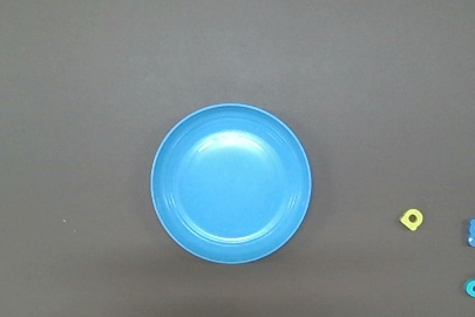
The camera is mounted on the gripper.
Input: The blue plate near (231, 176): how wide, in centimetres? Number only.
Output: 19
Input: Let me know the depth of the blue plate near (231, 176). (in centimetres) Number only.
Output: 58
